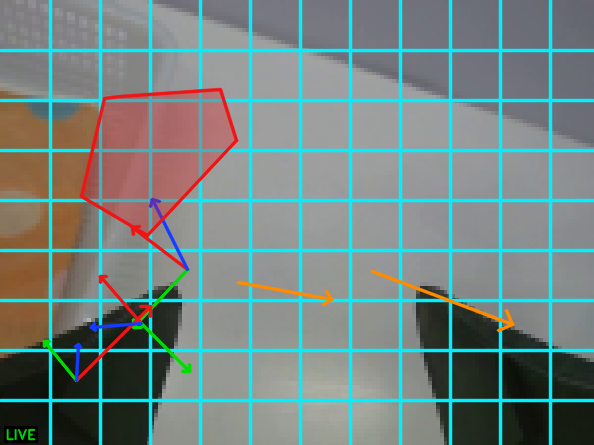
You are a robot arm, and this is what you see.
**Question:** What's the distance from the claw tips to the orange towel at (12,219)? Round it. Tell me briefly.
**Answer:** Measured from the fingertips, the orange towel at (12,219) is 0.32 m away.

